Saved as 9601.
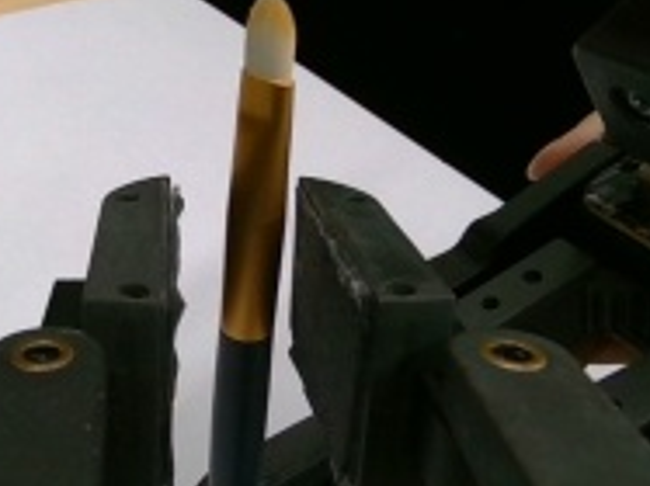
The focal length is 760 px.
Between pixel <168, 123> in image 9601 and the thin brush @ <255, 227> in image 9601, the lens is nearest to the thin brush @ <255, 227> in image 9601.
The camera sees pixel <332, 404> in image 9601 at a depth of four inches.
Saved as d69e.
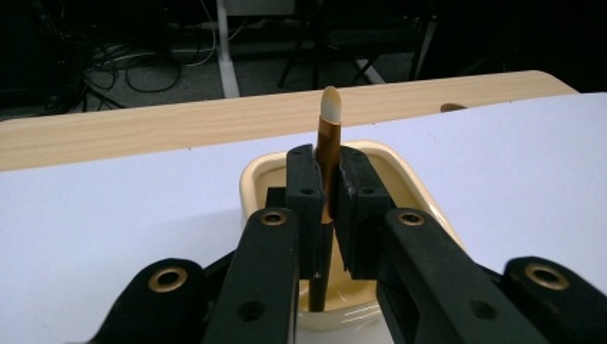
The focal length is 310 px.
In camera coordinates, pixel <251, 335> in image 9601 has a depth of four inches.
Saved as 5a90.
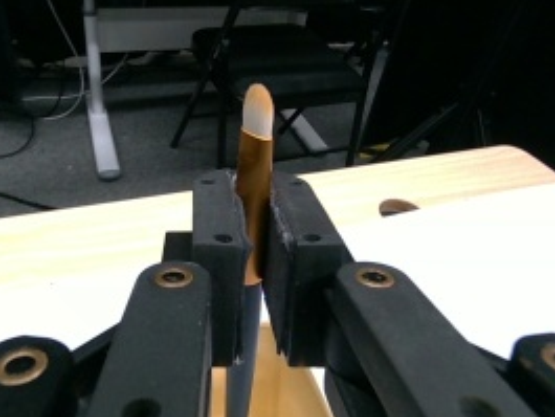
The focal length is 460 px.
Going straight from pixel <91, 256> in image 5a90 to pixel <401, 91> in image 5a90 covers fifty-two inches.
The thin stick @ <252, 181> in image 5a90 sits four inches from the camera.
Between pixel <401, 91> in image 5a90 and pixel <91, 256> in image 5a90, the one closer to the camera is pixel <91, 256> in image 5a90.
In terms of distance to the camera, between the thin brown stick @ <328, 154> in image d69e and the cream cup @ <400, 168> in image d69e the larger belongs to the cream cup.
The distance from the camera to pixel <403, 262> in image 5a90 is sixteen inches.
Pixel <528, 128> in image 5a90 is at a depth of fifty-three inches.
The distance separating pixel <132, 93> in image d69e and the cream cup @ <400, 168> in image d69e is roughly sixty-one inches.
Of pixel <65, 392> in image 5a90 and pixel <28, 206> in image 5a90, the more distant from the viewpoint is pixel <28, 206> in image 5a90.
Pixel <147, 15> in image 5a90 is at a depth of sixty inches.
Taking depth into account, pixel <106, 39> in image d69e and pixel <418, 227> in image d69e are seventy-nine inches apart.
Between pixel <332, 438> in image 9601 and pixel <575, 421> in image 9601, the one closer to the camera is pixel <575, 421> in image 9601.
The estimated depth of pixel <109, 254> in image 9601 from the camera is three inches.
